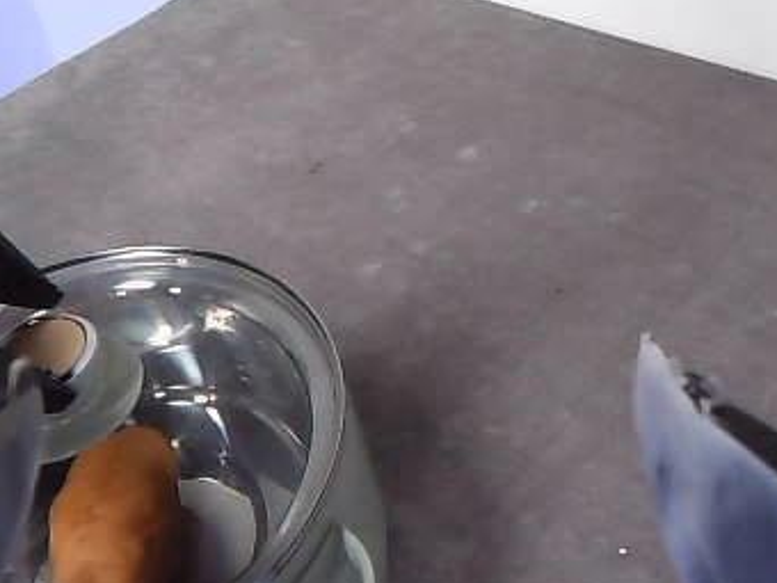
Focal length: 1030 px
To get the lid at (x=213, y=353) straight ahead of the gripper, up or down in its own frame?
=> down
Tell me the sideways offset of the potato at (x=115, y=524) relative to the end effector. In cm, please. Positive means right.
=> -10.1
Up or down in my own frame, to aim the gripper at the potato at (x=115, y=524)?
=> down
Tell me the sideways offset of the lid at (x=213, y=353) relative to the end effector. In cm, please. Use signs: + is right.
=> -6.9
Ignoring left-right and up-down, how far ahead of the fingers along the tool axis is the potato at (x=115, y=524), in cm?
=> 25.6
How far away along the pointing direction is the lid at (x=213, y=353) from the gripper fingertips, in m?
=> 0.362
